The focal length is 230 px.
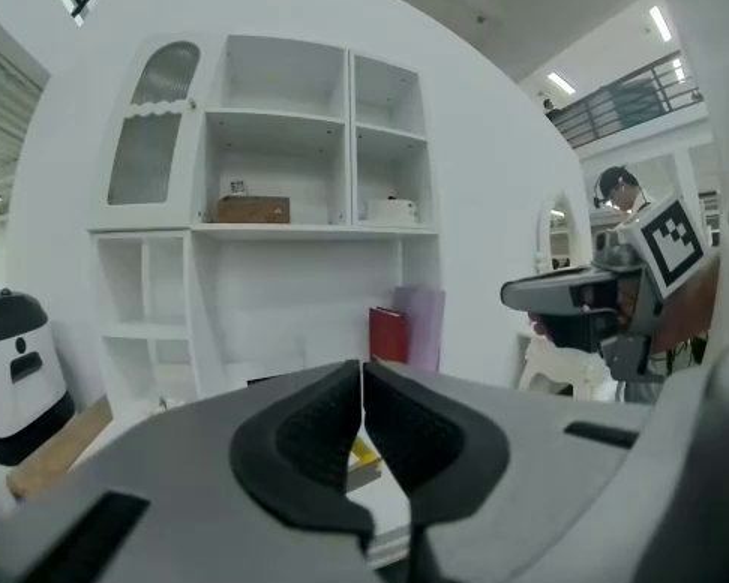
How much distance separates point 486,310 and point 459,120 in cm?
99.6

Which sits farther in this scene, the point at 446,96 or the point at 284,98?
the point at 446,96

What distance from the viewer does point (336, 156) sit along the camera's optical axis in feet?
2.056

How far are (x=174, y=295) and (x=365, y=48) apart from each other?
1325 millimetres

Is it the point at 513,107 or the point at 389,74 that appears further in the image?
the point at 513,107

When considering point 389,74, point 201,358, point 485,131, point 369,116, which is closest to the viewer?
point 201,358

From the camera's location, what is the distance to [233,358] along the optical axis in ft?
2.431

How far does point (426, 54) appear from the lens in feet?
2.674

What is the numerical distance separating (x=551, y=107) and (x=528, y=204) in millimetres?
4217

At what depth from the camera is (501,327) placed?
112.2 centimetres

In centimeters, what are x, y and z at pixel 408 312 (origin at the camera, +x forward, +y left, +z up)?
(77.4, -15.1, -7.4)

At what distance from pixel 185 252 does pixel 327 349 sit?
1.925 ft

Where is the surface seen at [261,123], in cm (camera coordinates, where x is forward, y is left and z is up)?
(49.9, 29.8, 47.0)

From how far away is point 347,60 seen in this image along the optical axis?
0.506 m

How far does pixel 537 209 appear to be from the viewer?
1186mm

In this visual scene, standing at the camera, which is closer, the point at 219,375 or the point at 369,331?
the point at 219,375

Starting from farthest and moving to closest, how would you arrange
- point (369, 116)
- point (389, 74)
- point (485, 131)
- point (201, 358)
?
point (485, 131) > point (369, 116) > point (389, 74) > point (201, 358)

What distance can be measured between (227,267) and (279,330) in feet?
0.943

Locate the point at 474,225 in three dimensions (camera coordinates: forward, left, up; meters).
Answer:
(0.986, -0.531, 0.304)

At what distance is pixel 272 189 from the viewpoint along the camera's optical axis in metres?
0.709

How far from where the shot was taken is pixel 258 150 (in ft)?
2.135

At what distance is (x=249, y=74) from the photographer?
0.539m

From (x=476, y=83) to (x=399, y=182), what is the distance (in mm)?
998
